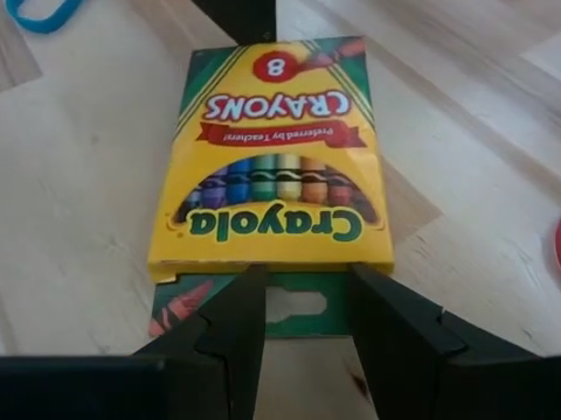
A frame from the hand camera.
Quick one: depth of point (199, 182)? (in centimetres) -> 11.8
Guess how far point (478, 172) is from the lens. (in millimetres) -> 135
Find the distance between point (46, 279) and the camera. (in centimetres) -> 11.7
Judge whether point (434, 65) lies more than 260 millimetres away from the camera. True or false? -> false
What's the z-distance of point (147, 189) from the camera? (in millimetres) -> 134
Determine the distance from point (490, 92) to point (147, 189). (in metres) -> 0.141
